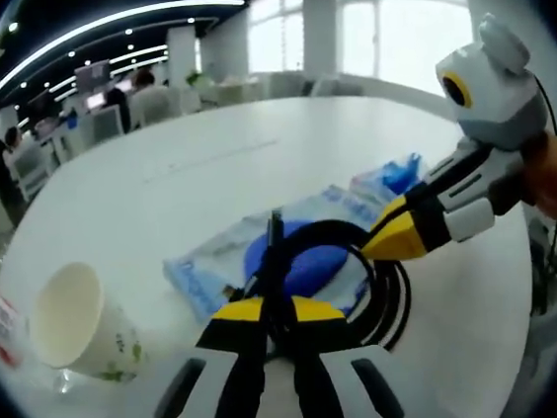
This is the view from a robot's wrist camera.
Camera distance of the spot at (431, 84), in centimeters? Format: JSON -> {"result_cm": 142.0}
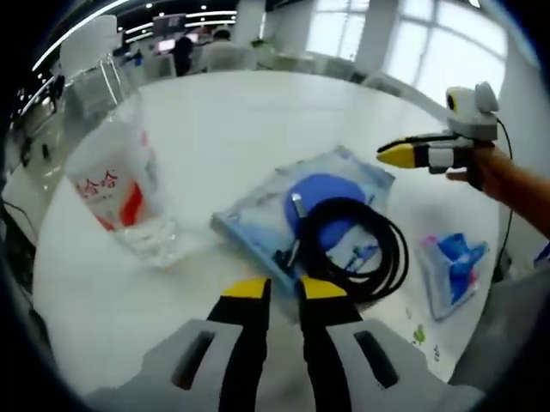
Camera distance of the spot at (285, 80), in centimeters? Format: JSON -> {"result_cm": 64.7}
